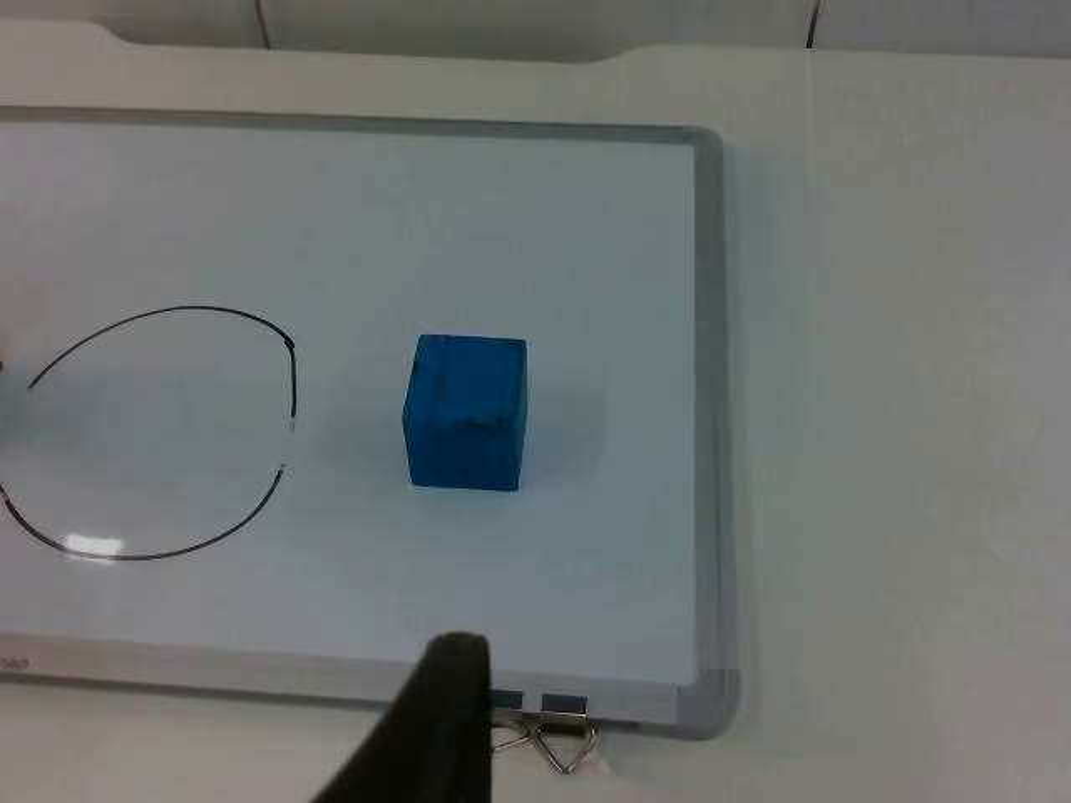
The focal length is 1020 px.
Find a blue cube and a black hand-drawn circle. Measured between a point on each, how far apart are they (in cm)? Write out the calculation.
Blue cube: pixel (466, 400), depth ~ 42.3 cm
Black hand-drawn circle: pixel (57, 544), depth ~ 45.0 cm
Gap across the image ~ 19.0 cm
Depth gap = 45.0 - 42.3 = 2.7 cm
Straight-line distance = sqrt(gap across the image**2 + depth gap**2) = sqrt(19.0**2 + 2.7**2) = 19.2 cm
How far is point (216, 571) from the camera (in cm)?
43.7
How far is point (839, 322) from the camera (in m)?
0.521
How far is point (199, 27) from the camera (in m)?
0.748
